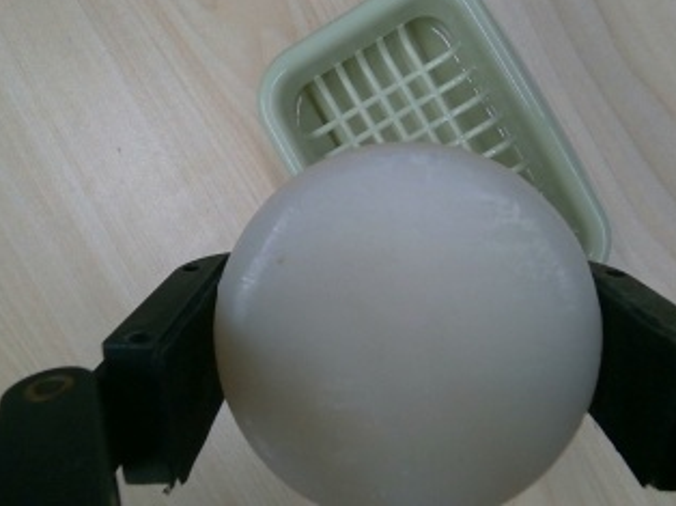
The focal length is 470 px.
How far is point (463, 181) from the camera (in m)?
0.07
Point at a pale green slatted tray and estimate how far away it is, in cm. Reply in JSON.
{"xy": [407, 74], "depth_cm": 17.7}
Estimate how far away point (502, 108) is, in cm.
16.7
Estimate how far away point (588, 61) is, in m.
0.18
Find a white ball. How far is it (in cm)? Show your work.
Position in the image: (410, 336)
Endpoints: (216, 325), (599, 325)
Size in the image = 599 − 216 = 383 px
Real size ≈ 6.3 cm
Distance = focal length × real size / size in the image = 470 × 6.3 / 383 = 7.7 cm
